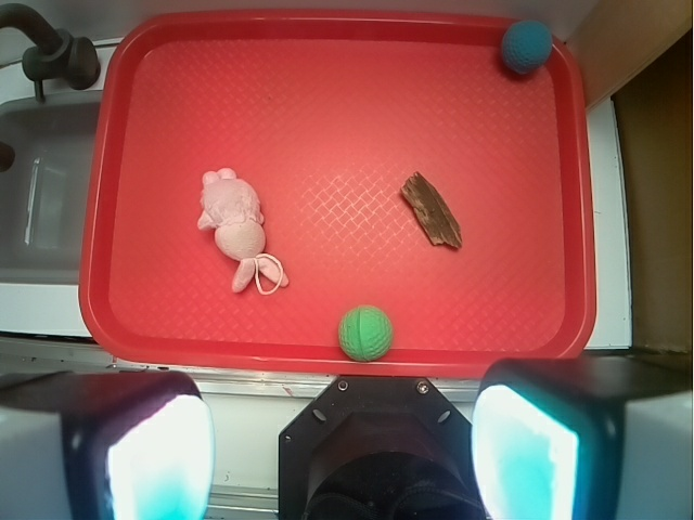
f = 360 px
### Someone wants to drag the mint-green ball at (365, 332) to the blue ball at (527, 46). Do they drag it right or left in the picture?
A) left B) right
B

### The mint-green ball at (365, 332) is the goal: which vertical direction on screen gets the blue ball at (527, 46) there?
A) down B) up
A

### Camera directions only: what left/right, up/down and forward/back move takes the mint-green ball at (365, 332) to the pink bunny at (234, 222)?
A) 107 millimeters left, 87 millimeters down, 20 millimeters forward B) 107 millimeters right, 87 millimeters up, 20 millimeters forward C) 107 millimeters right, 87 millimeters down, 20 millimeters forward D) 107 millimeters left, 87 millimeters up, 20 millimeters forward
D

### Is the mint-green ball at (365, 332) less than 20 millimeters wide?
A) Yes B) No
B

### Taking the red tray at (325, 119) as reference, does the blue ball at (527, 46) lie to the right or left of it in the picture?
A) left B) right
B

